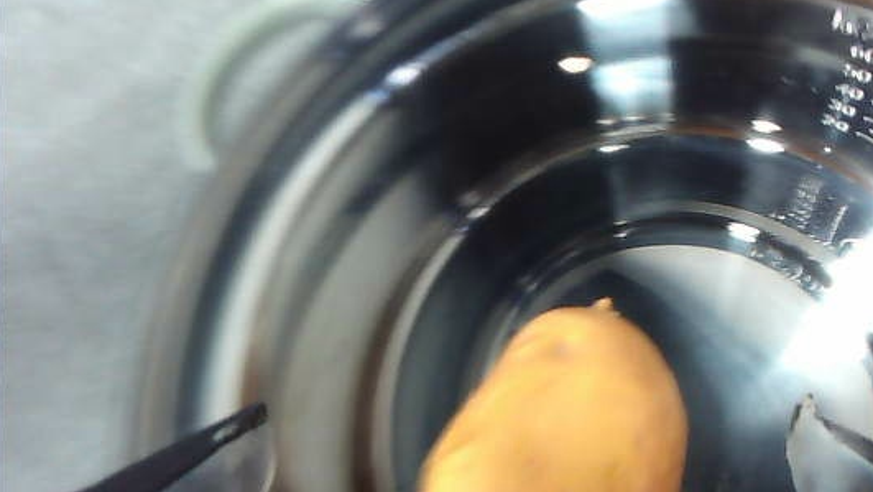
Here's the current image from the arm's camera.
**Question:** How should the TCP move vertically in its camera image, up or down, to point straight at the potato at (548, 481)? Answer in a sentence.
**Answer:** In image space, the end effector points at the potato at (548, 481) after moving down.

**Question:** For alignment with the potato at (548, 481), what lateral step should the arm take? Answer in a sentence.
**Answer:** To line the gripper up with the potato at (548, 481), it needs to move 3 millimeters right.

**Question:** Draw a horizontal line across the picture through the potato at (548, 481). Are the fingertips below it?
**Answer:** No.

